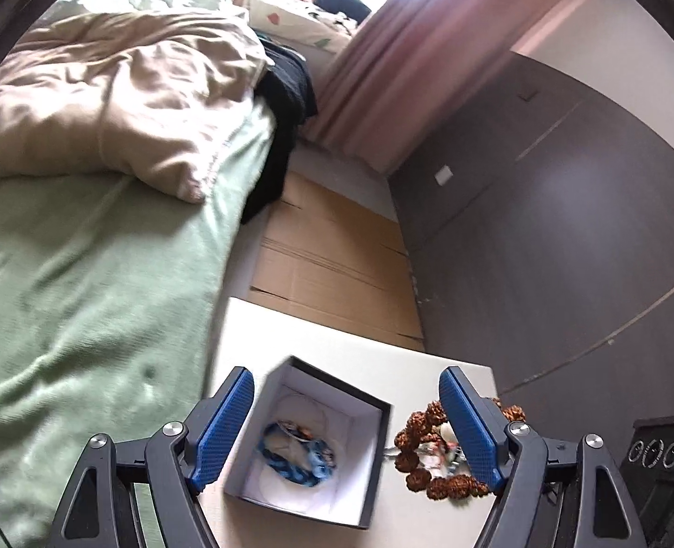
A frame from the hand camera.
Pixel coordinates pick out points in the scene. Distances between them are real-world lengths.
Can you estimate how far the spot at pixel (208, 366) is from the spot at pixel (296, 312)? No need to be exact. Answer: About 62 centimetres.
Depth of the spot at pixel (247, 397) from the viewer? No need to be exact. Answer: About 11 centimetres.
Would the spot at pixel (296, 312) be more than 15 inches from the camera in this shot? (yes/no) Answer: Yes.
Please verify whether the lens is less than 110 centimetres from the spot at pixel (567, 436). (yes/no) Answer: Yes.
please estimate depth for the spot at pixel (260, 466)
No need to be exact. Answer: About 19 centimetres.
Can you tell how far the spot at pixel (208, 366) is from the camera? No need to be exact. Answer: About 24 centimetres.
